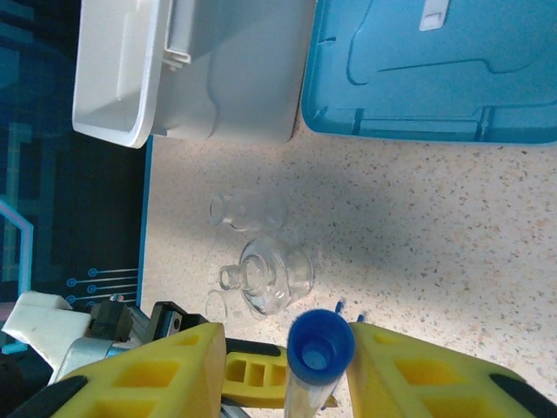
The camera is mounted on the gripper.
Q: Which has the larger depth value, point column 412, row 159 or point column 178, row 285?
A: point column 178, row 285
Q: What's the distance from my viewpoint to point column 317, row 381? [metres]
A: 0.073
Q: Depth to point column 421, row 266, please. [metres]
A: 0.260
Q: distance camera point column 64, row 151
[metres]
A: 0.679
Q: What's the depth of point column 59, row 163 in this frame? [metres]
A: 0.675
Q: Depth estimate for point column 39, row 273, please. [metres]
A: 0.671
